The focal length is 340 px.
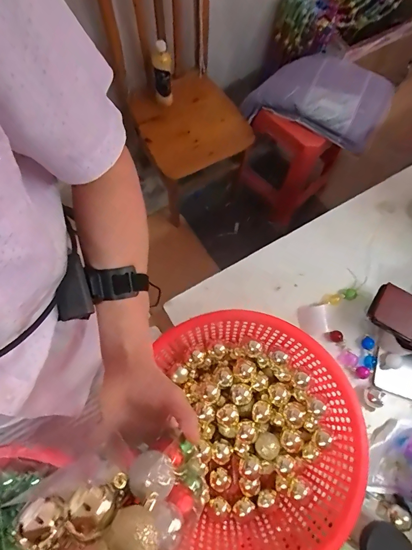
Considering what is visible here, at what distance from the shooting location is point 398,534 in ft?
1.483

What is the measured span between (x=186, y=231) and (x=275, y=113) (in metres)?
0.602

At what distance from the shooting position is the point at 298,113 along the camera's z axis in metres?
1.157

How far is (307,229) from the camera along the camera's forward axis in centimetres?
75.7

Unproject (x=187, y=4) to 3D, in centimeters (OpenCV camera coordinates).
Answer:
(-5.4, -80.6, 101.1)

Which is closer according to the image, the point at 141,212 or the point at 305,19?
the point at 141,212

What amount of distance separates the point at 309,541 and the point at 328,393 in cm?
21.0

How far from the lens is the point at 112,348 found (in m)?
0.400

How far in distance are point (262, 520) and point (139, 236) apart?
1.651 feet

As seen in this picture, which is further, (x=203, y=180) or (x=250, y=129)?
(x=203, y=180)

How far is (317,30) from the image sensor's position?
1.235 meters

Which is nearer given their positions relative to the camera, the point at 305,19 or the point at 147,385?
the point at 147,385

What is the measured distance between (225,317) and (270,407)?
18.2 centimetres

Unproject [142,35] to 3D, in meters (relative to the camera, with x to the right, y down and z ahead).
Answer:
(-0.196, -0.741, 1.050)

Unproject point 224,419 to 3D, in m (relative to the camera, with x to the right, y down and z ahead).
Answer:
(0.030, 0.238, 0.557)

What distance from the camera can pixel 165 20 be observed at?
102.1 centimetres

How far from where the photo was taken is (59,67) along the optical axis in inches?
9.58

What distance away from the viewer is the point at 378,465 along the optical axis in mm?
605

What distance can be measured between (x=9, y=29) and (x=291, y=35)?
1371mm

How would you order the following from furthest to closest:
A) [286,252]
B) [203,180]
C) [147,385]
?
[203,180]
[286,252]
[147,385]

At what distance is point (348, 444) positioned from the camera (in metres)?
0.514

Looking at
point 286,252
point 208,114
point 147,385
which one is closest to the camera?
point 147,385

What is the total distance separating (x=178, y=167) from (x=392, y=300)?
84.7 centimetres
